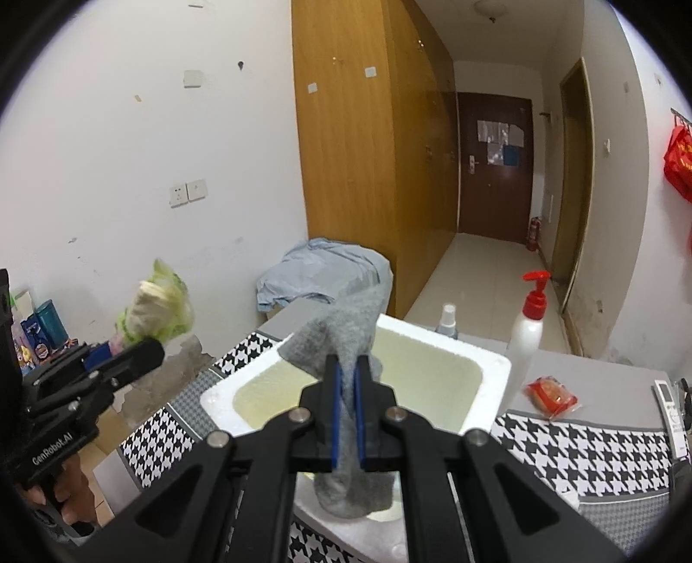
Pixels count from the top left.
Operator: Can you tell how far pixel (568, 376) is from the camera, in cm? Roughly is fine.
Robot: Roughly 32 centimeters.
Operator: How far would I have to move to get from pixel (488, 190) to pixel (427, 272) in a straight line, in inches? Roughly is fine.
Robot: Roughly 76 inches.
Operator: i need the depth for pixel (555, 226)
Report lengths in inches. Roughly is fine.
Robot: Roughly 79 inches.
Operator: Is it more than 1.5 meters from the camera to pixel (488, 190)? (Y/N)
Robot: Y.
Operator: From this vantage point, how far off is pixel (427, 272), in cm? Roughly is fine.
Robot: Roughly 217 centimeters.
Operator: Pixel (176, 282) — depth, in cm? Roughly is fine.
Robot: Roughly 13 centimeters.
